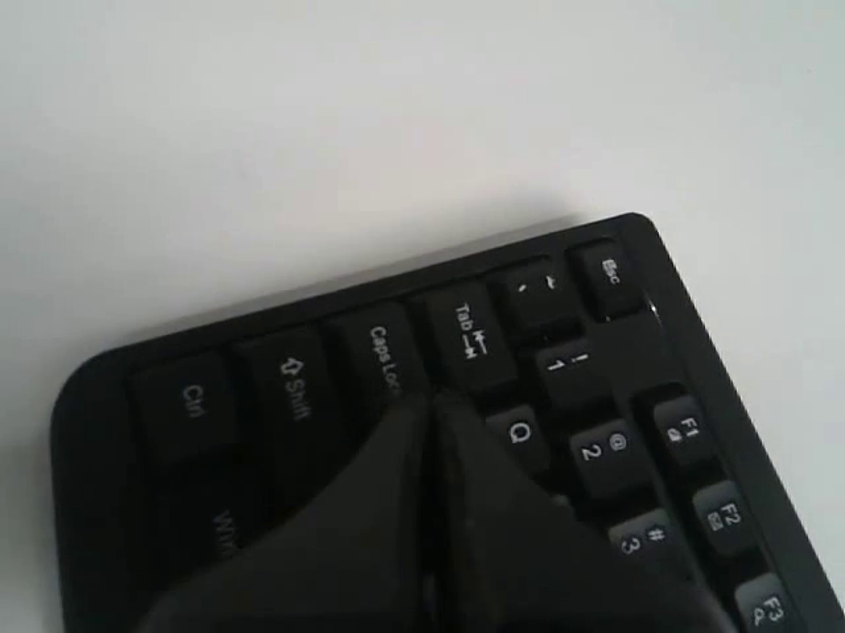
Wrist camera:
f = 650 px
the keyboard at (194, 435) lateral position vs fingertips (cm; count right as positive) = -4
